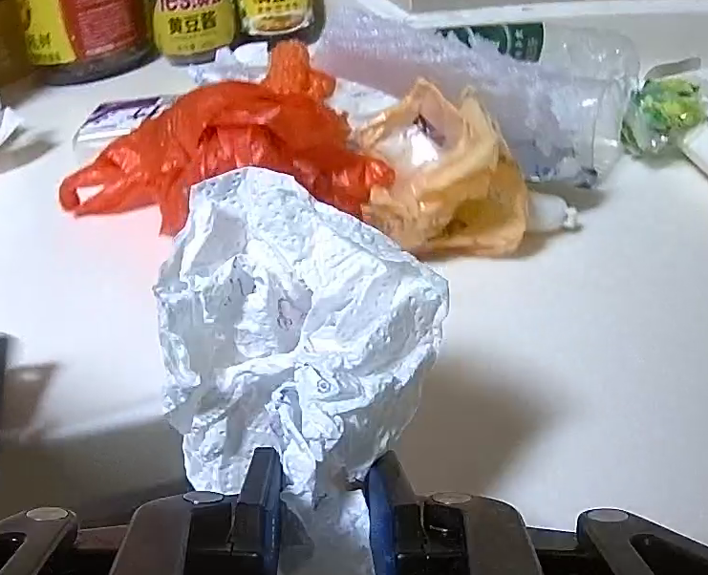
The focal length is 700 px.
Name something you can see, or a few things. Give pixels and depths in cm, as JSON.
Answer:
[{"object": "crumpled white paper", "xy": [296, 332], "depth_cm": 14.0}]

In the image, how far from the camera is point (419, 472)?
8.79 inches

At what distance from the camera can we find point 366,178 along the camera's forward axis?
0.29m

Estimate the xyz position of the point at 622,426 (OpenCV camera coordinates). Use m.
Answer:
(0.091, 0.046, 0.231)

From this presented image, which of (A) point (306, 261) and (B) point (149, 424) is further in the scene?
(B) point (149, 424)

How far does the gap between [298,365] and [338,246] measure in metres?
0.03

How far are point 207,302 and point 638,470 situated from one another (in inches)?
5.99

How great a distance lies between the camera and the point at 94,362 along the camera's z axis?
27.4 cm

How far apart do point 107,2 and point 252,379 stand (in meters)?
0.48

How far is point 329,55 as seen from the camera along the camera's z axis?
1.000ft

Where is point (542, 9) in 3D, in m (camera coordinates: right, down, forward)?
(0.122, -0.178, 0.432)

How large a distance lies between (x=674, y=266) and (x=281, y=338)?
0.733 feet

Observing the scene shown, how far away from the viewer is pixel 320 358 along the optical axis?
13.5cm

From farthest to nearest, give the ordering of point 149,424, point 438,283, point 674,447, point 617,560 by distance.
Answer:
point 149,424 → point 674,447 → point 438,283 → point 617,560

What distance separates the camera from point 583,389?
24.6 centimetres

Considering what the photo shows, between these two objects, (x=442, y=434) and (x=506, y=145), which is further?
(x=506, y=145)

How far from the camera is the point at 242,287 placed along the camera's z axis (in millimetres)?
142

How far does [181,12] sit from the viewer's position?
0.52m
